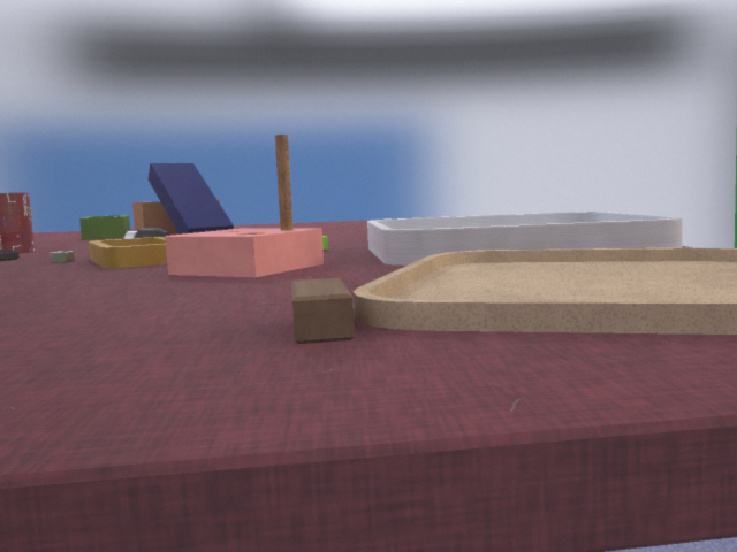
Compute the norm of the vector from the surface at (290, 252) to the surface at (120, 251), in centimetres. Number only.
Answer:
15
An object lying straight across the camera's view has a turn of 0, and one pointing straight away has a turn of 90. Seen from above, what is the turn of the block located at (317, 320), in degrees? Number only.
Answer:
84
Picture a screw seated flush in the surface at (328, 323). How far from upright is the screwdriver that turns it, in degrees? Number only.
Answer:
90
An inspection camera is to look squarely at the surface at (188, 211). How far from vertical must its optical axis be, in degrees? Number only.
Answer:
35
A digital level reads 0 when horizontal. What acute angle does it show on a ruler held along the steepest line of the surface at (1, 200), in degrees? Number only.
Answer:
90
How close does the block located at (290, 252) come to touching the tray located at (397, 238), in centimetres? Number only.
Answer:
4
